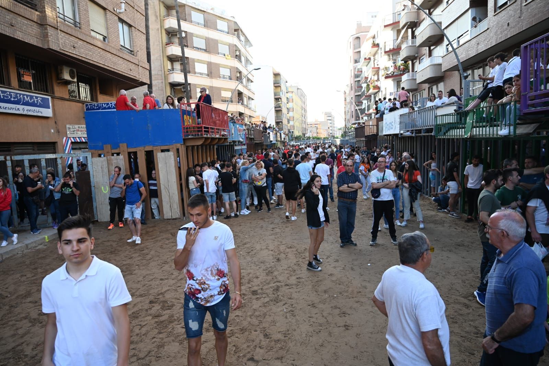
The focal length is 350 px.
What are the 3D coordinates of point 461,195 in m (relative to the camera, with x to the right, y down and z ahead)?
(5.76, 0.39, 10.63)

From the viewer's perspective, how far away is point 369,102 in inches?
2275

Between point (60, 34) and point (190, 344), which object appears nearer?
point (190, 344)

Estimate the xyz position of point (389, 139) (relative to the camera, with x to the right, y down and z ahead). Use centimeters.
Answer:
(891, -334, 2666)

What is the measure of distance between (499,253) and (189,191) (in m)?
10.7

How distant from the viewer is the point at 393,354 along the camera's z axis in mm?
2486

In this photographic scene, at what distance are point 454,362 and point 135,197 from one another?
8.22m

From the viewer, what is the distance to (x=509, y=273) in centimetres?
258

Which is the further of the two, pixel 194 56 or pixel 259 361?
pixel 194 56

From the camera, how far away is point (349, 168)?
7.85m

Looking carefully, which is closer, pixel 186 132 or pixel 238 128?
pixel 186 132

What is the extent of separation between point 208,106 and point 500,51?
13.9 meters

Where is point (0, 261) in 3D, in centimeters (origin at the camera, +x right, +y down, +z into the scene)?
(-651, 186, 820)

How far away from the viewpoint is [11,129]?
11766 mm

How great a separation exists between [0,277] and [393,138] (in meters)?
22.0

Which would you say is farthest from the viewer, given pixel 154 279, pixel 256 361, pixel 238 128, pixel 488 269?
pixel 238 128

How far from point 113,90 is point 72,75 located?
4.16 m

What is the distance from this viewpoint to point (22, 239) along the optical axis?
9.60 metres

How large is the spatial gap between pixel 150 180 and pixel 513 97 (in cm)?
1075

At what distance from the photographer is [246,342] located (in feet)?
14.5

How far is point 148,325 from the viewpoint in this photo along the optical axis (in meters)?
4.96

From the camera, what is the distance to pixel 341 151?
2361 centimetres

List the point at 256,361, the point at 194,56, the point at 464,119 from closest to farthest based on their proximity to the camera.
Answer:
the point at 256,361, the point at 464,119, the point at 194,56
